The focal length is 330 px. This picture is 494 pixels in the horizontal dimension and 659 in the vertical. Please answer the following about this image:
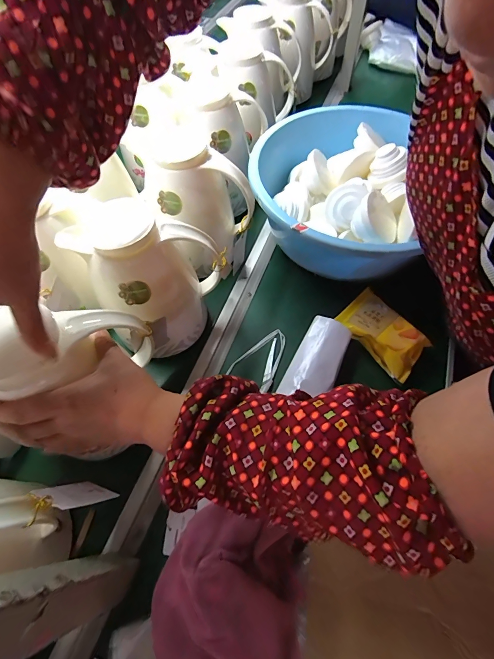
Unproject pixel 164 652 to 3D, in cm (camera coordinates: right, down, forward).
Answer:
(-8.8, 34.2, 34.8)

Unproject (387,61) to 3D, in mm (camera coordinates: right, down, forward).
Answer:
(435, -832, 1018)

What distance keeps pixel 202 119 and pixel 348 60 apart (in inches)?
25.05

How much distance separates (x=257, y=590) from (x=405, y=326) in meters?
0.392

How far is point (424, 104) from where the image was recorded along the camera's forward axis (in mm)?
270

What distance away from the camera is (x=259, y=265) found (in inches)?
24.77

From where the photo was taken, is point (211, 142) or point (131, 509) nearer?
point (131, 509)

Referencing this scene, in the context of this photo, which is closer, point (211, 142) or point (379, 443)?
point (379, 443)

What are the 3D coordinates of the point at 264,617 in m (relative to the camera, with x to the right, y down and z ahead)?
(0.018, 0.300, 0.341)

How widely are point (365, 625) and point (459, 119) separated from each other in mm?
476

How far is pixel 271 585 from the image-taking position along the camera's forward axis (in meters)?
0.360

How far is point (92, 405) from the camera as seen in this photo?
12.10 inches

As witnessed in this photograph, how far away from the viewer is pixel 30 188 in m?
0.231

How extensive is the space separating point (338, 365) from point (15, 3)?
0.466 m

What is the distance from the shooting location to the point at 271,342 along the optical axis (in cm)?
54.6

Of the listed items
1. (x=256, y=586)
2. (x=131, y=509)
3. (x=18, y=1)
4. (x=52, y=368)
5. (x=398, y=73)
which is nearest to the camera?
(x=18, y=1)

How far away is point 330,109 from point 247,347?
0.517m

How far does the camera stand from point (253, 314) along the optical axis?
577 mm

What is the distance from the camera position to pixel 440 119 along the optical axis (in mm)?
260

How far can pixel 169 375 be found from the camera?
1.750ft

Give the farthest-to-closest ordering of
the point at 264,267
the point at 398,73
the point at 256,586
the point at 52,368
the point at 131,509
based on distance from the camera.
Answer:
the point at 398,73, the point at 264,267, the point at 131,509, the point at 256,586, the point at 52,368

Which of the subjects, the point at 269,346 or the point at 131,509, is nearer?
the point at 131,509

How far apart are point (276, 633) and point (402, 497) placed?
0.264m
